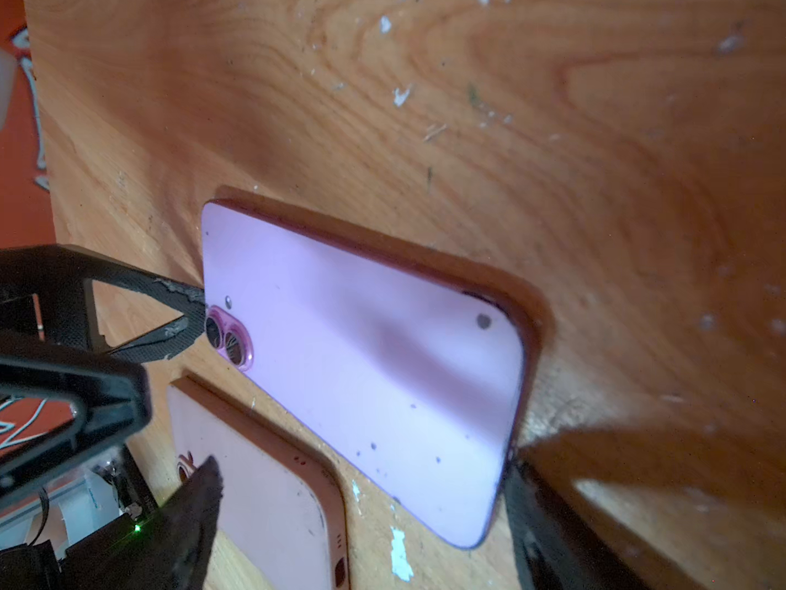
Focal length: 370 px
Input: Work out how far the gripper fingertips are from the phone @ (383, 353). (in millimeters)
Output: 32 mm
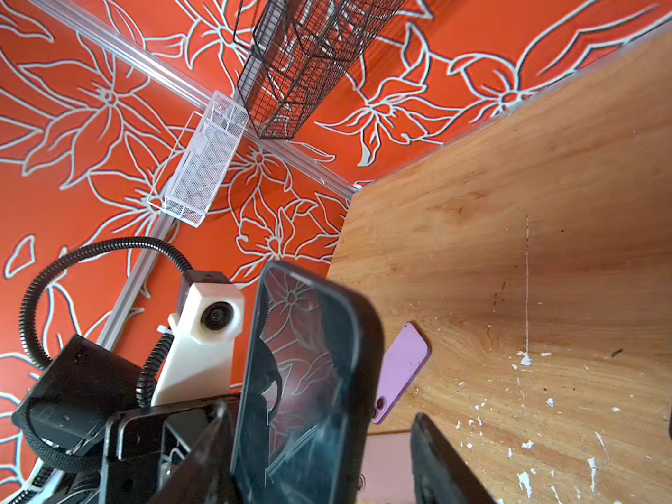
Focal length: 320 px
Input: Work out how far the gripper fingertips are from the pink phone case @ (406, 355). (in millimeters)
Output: 426 mm
